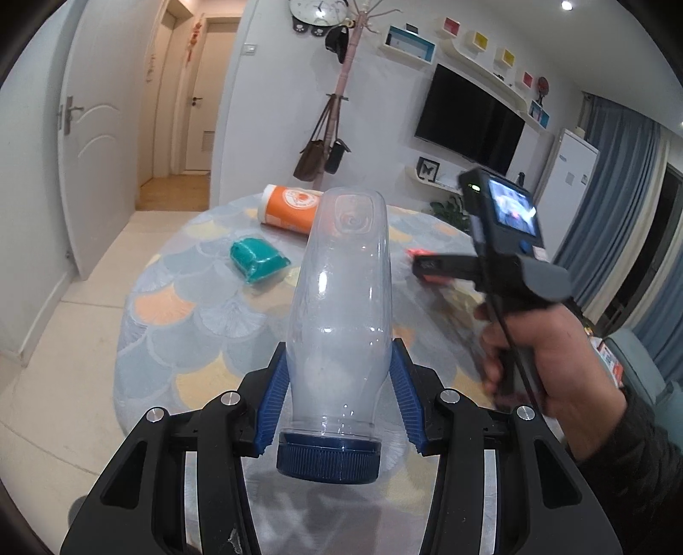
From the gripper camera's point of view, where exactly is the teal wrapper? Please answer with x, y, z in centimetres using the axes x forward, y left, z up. 23.1, 7.7, 2.1
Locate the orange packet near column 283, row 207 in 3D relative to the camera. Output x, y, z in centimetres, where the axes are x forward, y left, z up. 29.9, 6.9, 8.9
